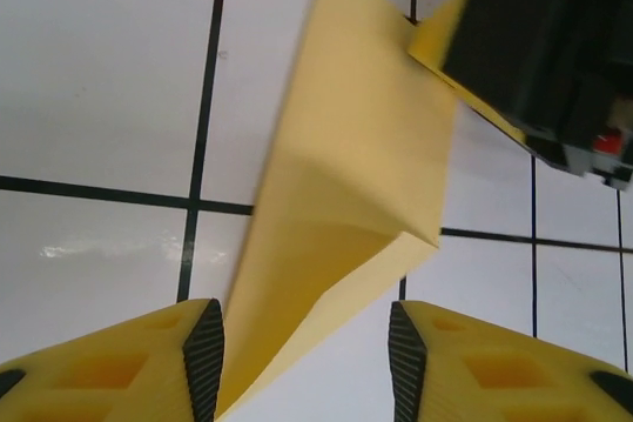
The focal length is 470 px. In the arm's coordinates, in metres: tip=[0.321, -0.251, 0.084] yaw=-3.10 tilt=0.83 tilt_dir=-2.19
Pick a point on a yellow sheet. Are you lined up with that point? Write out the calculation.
Yellow sheet: pixel (350, 207)
Where the gripper would land if lowered vertically: (181, 283)
Error right in the image ≈ 0.071 m
Error up in the image ≈ 0.027 m
Image right, in the arm's axes = (cos(yaw), sin(yaw)) = (cos(-3.10), sin(-3.10)) = (-0.999, -0.042)
Image up, in the arm's axes = (-sin(yaw), cos(yaw)) = (0.042, -0.999)
Move = error right × image right + error up × image up = 0.071 × (-0.999, -0.042) + 0.027 × (0.042, -0.999) = (-0.070, -0.030) m
Goal = tip + move = (0.321, -0.251) + (-0.070, -0.030) = (0.251, -0.281) m
Length of the move = √((-0.070)² + (-0.030)²) = 0.076 m
Lined up (within 0.02 m)? 0.076 ≥ 0.02, so no
